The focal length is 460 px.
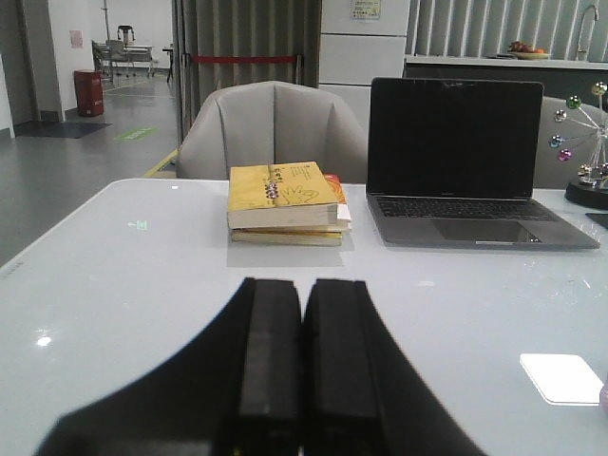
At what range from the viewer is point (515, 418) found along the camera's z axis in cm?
35.6

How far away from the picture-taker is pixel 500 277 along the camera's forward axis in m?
0.57

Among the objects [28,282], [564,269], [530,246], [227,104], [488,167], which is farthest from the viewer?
[227,104]

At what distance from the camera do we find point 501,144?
823 mm

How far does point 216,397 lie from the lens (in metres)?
0.07

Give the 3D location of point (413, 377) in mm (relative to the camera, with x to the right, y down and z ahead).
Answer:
(19, 30, 81)

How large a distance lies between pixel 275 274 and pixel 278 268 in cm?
1.4

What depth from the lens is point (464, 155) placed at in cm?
82.5

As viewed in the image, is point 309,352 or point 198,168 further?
point 198,168

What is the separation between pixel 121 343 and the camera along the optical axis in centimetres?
42.9

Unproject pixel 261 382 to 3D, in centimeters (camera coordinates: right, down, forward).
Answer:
(-0.7, 2.9, 7.8)

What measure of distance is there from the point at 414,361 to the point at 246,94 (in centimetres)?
90.0

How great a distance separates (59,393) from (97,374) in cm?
3.0

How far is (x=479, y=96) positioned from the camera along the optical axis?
0.81m

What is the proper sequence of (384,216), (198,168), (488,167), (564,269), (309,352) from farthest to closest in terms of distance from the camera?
(198,168) → (488,167) → (384,216) → (564,269) → (309,352)

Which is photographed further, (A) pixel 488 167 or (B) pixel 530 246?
(A) pixel 488 167

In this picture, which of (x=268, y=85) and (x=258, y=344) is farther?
(x=268, y=85)

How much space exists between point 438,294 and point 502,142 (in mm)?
411

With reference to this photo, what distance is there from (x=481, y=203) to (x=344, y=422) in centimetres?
78.8

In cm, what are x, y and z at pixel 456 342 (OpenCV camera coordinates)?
(14.3, 12.8, 44.3)

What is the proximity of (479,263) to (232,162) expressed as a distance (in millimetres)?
710

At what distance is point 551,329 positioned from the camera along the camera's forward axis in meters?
0.47

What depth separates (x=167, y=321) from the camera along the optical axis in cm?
46.4
